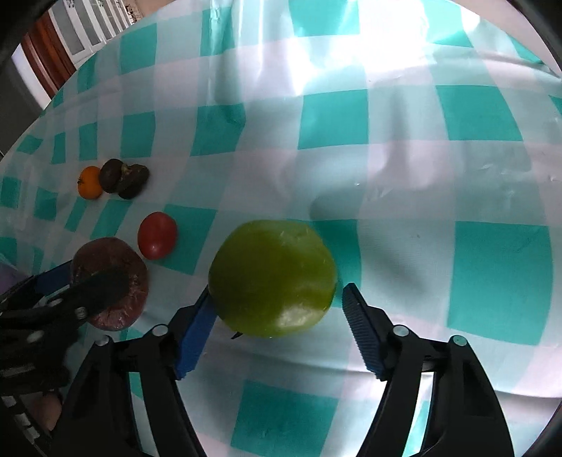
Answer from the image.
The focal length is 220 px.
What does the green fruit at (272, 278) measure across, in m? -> Around 0.060 m across.
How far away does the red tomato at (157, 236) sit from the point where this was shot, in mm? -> Maybe 139 mm.
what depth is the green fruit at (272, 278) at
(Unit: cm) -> About 8.4 cm from the camera.
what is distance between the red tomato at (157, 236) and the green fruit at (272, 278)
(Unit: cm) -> Around 10.4 cm.
